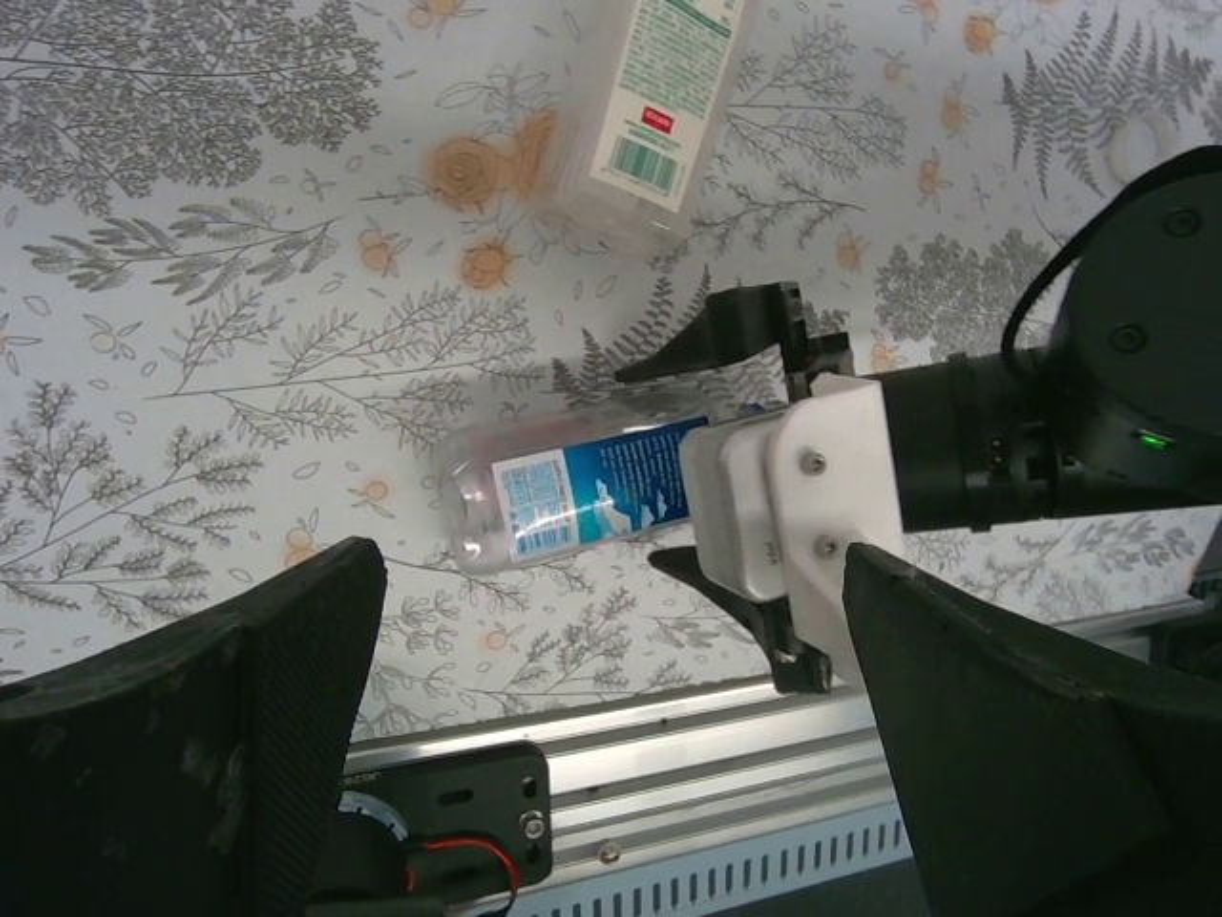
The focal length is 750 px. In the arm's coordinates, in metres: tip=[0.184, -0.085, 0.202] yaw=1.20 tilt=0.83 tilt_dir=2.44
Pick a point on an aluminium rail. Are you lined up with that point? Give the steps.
Aluminium rail: pixel (766, 763)
Going straight down, the gripper lands at: (488, 474)
Offset right in the image ≈ 0.160 m
Offset up in the image ≈ -0.172 m
Image right, in the arm's axes = (cos(yaw), sin(yaw)) = (cos(1.20), sin(1.20)) = (0.362, 0.932)
Image up, in the arm's axes = (-sin(yaw), cos(yaw)) = (-0.932, 0.362)
Move = offset right * image right + offset up * image up = 0.160 * (0.362, 0.932) + (-0.172) * (-0.932, 0.362) = (0.218, 0.087) m
Target = tip + move = (0.184, -0.085) + (0.218, 0.087) = (0.402, 0.002) m
Distance to move = sqrt(0.218^2 + 0.087^2) = 0.235 m
Lined up (within 0.02 m)? 0.235 >= 0.02, so no
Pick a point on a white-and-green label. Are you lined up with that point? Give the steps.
White-and-green label: pixel (657, 96)
Going straight down, the gripper lands at: (488, 474)
Offset right in the image ≈ 0.062 m
Offset up in the image ≈ 0.140 m
Image right, in the arm's axes = (cos(yaw), sin(yaw)) = (cos(1.20), sin(1.20)) = (0.362, 0.932)
Image up, in the arm's axes = (-sin(yaw), cos(yaw)) = (-0.932, 0.362)
Move = offset right * image right + offset up * image up = 0.062 * (0.362, 0.932) + 0.140 * (-0.932, 0.362) = (-0.108, 0.108) m
Target = tip + move = (0.184, -0.085) + (-0.108, 0.108) = (0.076, 0.023) m
Distance to move = sqrt((-0.108)^2 + 0.108^2) = 0.153 m
Lined up (within 0.02 m)? 0.153 >= 0.02, so no
